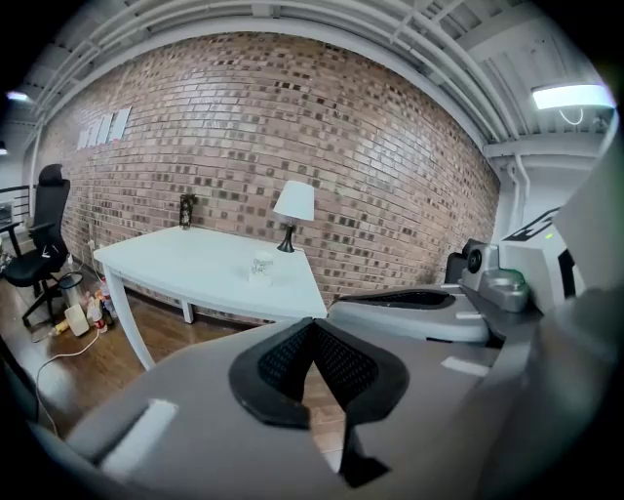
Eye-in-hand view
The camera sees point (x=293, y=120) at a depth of 73 centimetres.
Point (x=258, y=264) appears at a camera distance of 39 centimetres.
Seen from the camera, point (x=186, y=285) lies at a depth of 31 centimetres.
